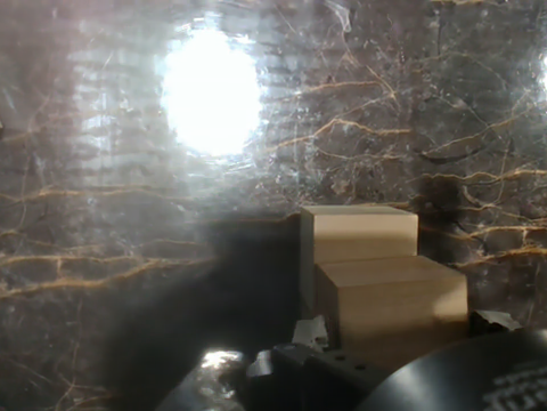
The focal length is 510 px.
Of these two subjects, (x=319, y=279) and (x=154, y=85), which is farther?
(x=154, y=85)

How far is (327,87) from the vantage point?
278 mm

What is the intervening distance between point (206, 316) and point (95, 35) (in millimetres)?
155

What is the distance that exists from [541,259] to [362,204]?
115 millimetres

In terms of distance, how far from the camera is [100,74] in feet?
0.875

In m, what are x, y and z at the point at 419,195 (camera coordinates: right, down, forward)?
(0.083, -0.006, 0.288)

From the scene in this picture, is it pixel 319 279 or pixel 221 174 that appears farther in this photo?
pixel 221 174

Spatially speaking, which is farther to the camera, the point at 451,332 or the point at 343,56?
the point at 343,56

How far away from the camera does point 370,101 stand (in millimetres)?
280

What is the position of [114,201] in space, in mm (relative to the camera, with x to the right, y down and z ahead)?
(-82, -2, 273)

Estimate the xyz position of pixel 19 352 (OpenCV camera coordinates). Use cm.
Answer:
(-13.0, 7.5, 27.5)

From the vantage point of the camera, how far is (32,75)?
26.4cm

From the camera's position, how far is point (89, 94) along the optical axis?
0.267m

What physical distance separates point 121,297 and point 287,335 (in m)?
0.091

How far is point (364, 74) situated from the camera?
0.914 feet

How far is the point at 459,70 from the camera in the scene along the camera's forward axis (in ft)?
0.930

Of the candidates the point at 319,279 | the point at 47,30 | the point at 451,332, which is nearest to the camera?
the point at 451,332

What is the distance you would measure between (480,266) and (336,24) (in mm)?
160

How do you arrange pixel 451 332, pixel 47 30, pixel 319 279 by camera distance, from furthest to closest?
pixel 47 30 > pixel 319 279 > pixel 451 332

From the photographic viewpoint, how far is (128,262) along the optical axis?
0.276 m

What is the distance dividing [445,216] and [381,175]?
0.045 m

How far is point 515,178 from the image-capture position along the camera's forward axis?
0.959 feet

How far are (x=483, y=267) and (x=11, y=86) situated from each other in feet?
0.886
